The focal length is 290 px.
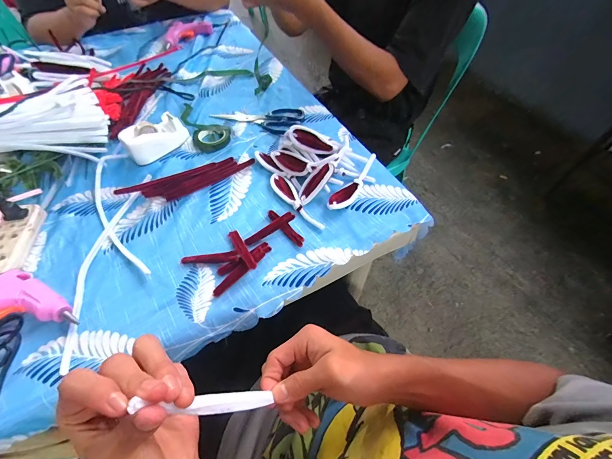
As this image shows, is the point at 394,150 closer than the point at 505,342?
Yes

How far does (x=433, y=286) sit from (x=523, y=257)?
1.290 ft

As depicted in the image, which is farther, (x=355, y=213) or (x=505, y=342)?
(x=505, y=342)

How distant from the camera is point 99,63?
0.648m

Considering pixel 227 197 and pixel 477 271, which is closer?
pixel 227 197

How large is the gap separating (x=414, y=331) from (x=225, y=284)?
848 millimetres

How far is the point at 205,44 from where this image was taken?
29.48 inches

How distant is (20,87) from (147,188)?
42.2 centimetres

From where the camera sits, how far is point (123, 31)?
2.642 ft

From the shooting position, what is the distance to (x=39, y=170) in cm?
46.8

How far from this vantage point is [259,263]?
0.376 metres

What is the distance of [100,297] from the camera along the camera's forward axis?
35.3cm

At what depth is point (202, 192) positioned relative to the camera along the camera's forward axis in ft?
1.491

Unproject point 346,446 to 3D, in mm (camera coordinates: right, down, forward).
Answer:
(47, 251, 340)

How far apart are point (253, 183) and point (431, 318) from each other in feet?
2.862

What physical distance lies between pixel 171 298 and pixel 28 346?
0.151m

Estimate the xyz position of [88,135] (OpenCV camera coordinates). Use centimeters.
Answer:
(-36.5, -15.8, 49.5)

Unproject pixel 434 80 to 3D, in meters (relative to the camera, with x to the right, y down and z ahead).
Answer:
(0.340, -0.393, 0.778)

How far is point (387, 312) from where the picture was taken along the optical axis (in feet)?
3.416

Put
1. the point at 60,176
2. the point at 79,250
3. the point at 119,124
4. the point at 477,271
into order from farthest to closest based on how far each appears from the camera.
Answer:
1. the point at 477,271
2. the point at 119,124
3. the point at 60,176
4. the point at 79,250

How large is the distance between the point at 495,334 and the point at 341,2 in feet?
3.734

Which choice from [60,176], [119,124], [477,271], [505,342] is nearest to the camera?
[60,176]

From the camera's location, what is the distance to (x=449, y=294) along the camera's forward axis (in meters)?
1.097
